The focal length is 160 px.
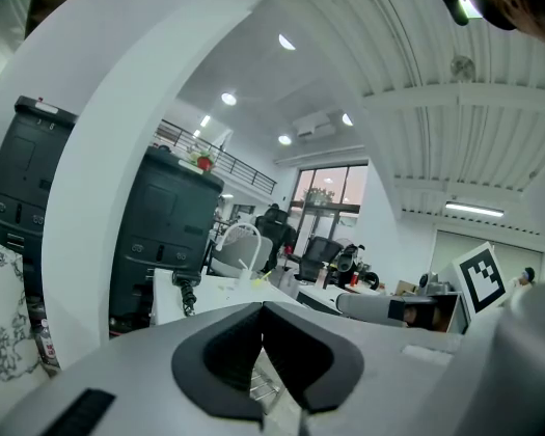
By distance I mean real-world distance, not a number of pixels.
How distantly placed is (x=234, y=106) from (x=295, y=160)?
3.463 m

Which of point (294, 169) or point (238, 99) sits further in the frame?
point (294, 169)

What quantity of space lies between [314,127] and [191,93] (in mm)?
4696

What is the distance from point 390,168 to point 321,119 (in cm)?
363.4

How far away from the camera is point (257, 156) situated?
697.7 centimetres

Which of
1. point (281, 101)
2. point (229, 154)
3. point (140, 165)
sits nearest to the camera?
point (140, 165)

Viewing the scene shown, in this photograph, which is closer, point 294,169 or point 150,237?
point 150,237

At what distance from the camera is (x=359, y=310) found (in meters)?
0.143

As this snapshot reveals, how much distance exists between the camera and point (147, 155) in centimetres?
56.9

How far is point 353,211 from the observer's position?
5.275 m

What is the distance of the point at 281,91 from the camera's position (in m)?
4.321

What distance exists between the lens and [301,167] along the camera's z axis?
23.660 ft

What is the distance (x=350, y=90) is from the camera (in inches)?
50.70

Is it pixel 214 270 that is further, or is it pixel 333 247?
pixel 333 247

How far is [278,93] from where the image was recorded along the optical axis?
4421mm

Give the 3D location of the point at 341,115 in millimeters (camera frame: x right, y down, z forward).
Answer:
(2305, -3406, 4498)

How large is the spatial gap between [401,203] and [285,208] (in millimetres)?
4488

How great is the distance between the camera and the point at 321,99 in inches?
165.77

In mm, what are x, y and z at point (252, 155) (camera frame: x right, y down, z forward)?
(-881, -2874, 6820)

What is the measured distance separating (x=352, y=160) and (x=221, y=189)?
6.107 meters

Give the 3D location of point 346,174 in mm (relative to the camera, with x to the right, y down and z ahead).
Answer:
(2927, -1712, 5829)

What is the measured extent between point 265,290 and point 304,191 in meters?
6.385

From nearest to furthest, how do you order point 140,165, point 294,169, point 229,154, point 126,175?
point 126,175 → point 140,165 → point 229,154 → point 294,169
